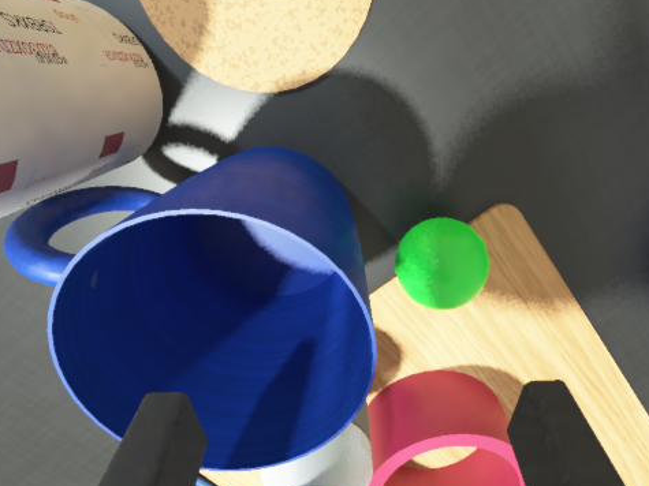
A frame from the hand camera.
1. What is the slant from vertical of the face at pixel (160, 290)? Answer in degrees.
2
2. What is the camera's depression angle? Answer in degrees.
68
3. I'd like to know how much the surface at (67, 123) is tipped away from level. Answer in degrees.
90
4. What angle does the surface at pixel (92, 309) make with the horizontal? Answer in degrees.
90
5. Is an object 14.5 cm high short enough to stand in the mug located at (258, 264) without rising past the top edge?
No.
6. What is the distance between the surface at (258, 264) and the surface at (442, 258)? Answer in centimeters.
9.3
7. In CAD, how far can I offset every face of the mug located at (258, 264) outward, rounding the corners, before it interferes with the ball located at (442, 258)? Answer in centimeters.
1.8
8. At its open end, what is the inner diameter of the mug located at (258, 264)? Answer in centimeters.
8.0
